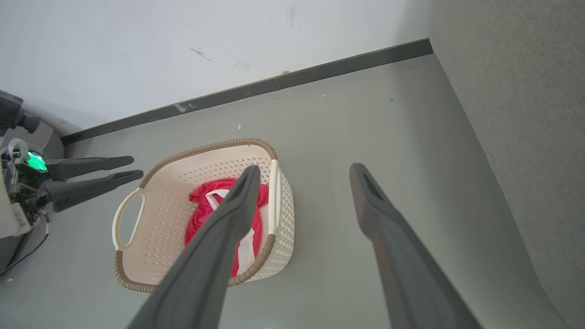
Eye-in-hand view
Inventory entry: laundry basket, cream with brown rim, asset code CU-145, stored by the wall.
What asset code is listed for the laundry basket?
CU-145
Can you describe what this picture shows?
A gripper's dark fingers reach over a cream basket holding red and white fabric on a grey floor, with another two-fingered gripper at the left and a white wall behind.
How far off is the spot at (x=435, y=24) from the dark skirting board seen at (x=255, y=89)? Tell me briefly.
Around 18.0 in.
Check whether the spot at (x=435, y=24) lies at a greater depth than the spot at (x=163, y=97).
nope
Say the depth of the spot at (x=296, y=140). Tell me briefly.
Somewhere near 21.6 in.
Which is at less depth: the white wall seen at (x=159, y=41) or the dark skirting board seen at (x=255, y=89)? Answer in a sentence.
The nearer one is the white wall.
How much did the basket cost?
The photo can't tell me that.
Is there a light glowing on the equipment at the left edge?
Yes, a green one.
